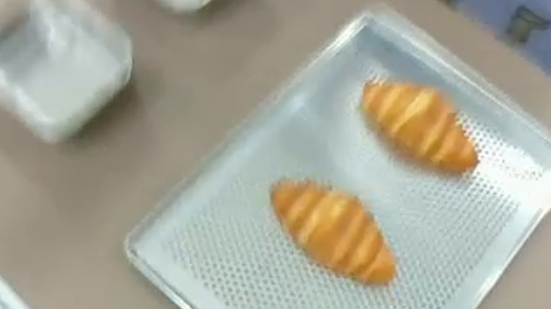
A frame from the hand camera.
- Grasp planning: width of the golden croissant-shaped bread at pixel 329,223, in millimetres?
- 70 mm.
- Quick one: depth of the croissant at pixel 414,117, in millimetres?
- 633 mm.
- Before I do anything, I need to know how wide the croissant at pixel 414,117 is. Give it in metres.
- 0.071 m.
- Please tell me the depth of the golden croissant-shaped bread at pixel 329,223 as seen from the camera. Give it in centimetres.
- 59.1 cm.
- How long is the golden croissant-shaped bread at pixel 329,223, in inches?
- 5.6 in.
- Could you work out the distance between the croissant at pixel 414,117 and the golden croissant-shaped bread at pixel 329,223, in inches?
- 5.7 in.
